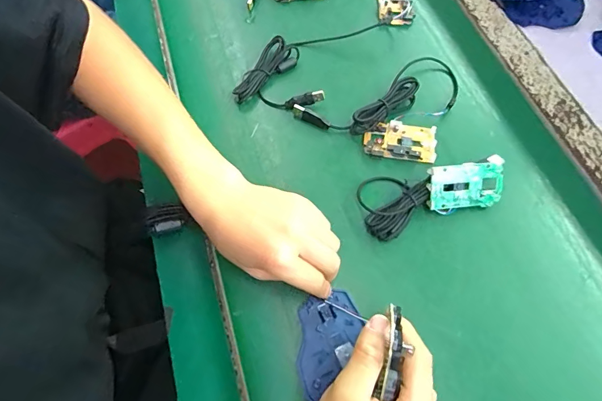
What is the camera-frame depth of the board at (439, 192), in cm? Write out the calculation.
Edges: (359, 204), (503, 175)
Physical size across the line of sight ≈ 15.0 cm
Size in the image = √((503 - 359)² + (204 - 175)²) = 147 px
Focal length ≈ 390 px
Depth = focal length · physical size / size in the image = 390 · 15.0 / 147 = 39.8 cm
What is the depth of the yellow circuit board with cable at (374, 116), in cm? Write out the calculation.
Edges: (291, 107), (452, 107)
Physical size across the line of sight ≈ 18.9 cm
Size in the image = 452 - 291 = 161 px
Depth = focal length · physical size / size in the image = 390 · 18.9 / 161 = 45.8 cm
